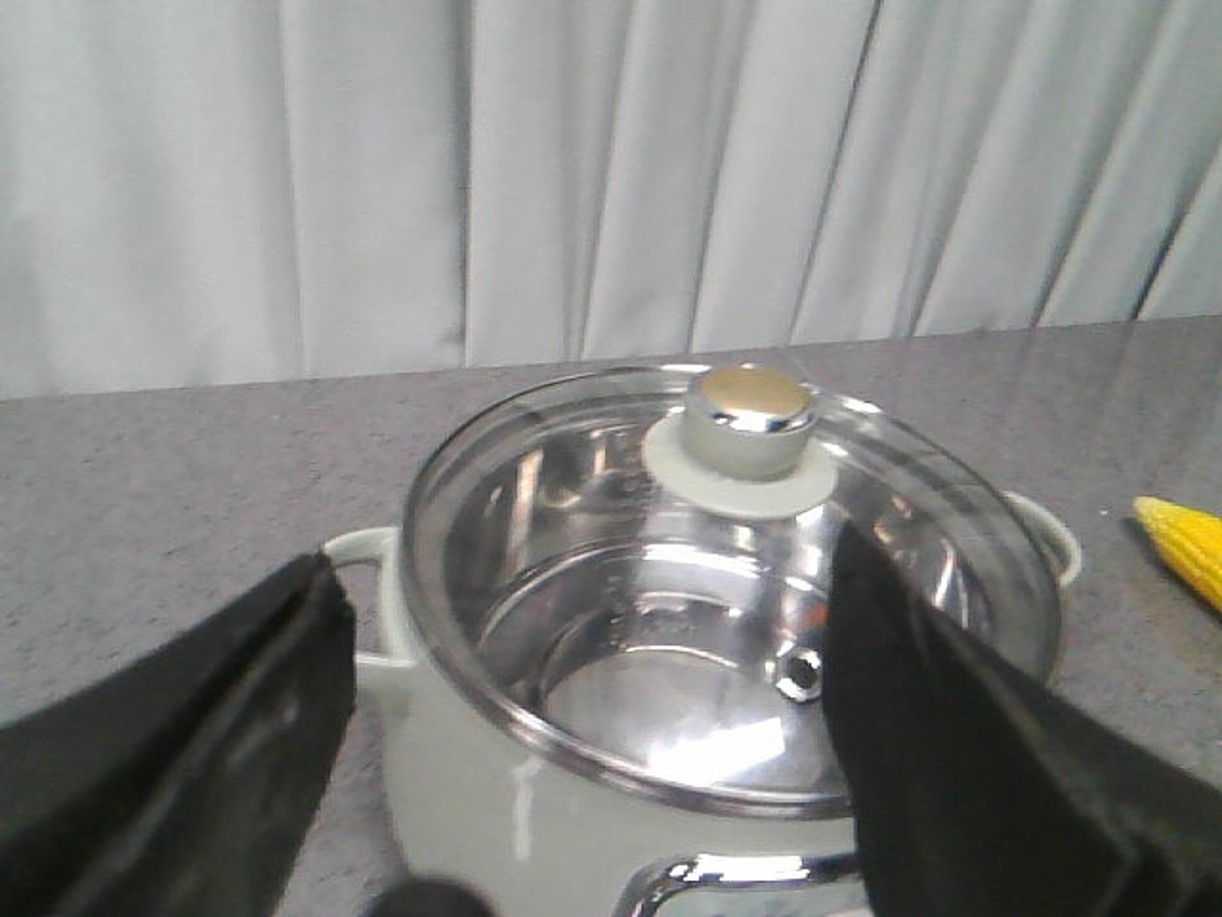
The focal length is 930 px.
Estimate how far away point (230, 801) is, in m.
0.08
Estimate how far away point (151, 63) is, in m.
0.55
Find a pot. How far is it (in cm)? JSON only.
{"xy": [537, 535], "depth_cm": 42.4}
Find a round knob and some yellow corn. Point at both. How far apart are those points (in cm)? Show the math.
Round knob: pixel (749, 419), depth ≈ 30.5 cm
Yellow corn: pixel (1186, 535), depth ≈ 56.0 cm
Offset in the image plane ≈ 30.4 cm
Depth offset = 56.0 - 30.5 = 25.5 cm
Straight-line distance = √(offset in the image plane² + depth offset²) = √(30.4² + 25.5²) = 39.7 cm
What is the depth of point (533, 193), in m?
0.65
